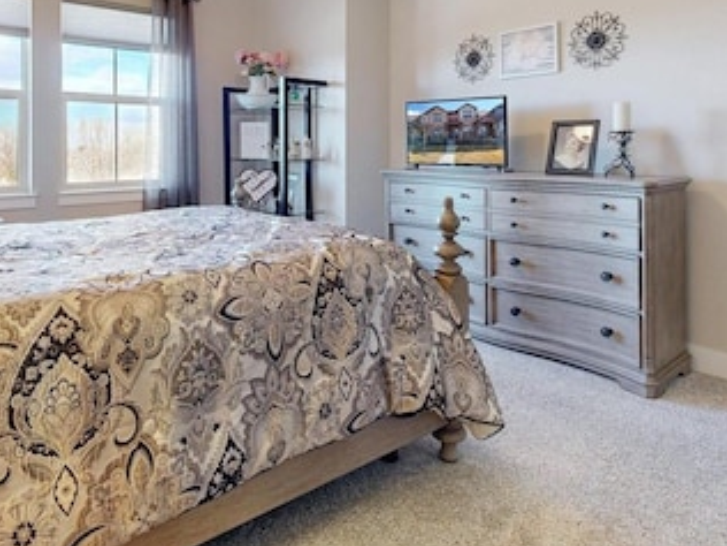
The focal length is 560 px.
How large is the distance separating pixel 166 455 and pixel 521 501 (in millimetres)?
1123

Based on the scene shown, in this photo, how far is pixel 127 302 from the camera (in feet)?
4.21

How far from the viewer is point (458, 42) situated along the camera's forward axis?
3.66 meters

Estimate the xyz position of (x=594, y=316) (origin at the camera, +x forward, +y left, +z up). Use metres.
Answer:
(2.82, -1.12, -0.19)

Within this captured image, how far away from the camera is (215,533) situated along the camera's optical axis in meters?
1.46

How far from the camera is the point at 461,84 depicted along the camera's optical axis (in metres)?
3.70

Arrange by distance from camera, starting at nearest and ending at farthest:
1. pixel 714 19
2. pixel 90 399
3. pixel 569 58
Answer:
pixel 90 399
pixel 714 19
pixel 569 58

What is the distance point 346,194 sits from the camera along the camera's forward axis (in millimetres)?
4038

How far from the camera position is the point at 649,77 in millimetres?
2861

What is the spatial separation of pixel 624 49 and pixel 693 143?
62 centimetres

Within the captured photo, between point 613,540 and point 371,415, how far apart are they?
0.75 metres

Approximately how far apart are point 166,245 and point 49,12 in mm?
2909

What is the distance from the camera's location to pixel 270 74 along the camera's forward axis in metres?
4.19

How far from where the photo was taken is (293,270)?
1.59 meters

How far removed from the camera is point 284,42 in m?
4.36

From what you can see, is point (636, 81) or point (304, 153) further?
point (304, 153)

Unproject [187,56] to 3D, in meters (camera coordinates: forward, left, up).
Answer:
(4.10, 1.36, 1.68)

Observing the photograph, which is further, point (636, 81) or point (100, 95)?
point (100, 95)

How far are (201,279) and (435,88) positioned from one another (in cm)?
291

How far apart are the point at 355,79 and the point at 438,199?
1203 mm

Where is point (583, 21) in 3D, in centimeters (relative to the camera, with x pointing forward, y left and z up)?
(306, -124, 143)

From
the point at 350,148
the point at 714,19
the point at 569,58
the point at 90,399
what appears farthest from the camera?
the point at 350,148

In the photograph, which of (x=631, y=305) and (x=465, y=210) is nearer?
(x=631, y=305)
